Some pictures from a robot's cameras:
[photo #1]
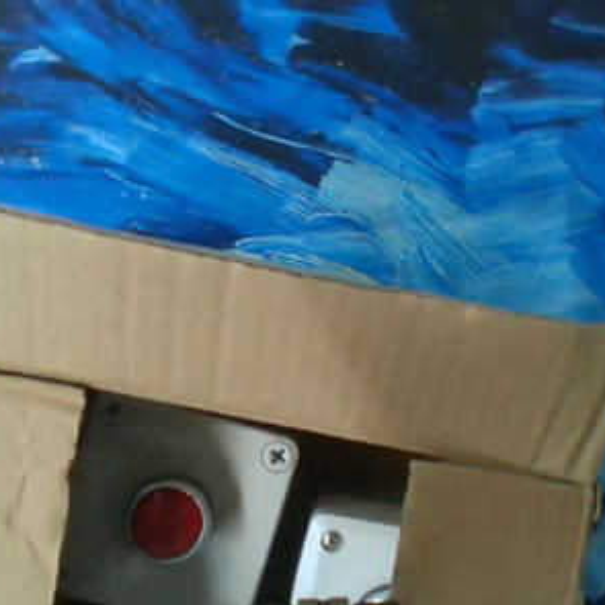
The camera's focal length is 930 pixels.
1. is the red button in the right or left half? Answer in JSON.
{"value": "left"}
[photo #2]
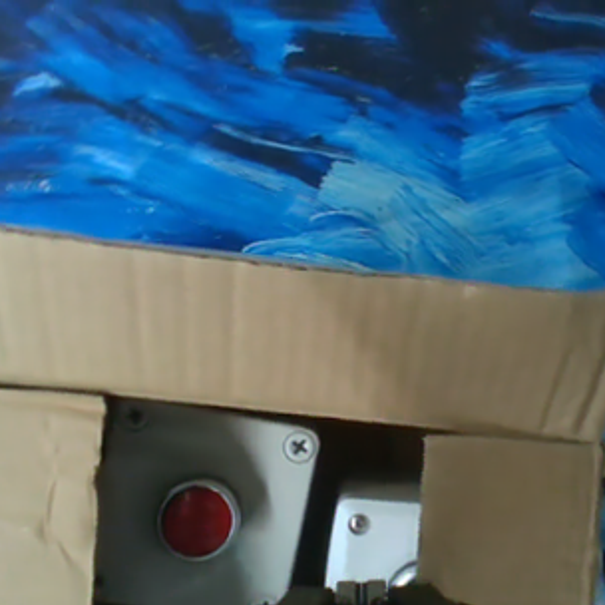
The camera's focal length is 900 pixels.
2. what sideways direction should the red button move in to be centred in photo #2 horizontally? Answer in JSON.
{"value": "right"}
